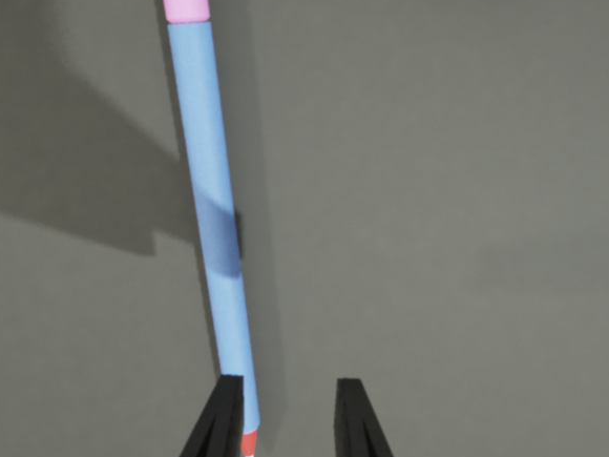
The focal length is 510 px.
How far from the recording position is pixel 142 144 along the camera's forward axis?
11.5 cm

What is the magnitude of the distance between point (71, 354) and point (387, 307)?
0.280 ft

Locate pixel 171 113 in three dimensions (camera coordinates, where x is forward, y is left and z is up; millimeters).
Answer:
(113, 29, 25)

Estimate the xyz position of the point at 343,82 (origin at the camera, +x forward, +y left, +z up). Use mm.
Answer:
(110, -8, 31)

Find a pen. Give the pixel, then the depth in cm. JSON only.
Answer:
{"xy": [211, 186], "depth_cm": 11.0}

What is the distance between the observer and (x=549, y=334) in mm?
135

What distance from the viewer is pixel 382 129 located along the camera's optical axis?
0.374 ft

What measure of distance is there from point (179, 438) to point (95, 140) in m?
0.088

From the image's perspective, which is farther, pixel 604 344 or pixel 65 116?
pixel 604 344

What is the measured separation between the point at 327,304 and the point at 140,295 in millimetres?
48

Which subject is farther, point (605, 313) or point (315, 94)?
point (605, 313)

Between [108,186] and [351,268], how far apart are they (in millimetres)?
61

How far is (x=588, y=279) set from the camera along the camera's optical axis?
12.9cm

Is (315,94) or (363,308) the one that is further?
(363,308)

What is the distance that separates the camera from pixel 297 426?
14.7cm

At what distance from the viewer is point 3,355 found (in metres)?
0.137

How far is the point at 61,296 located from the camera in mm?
130

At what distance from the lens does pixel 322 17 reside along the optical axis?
105 millimetres
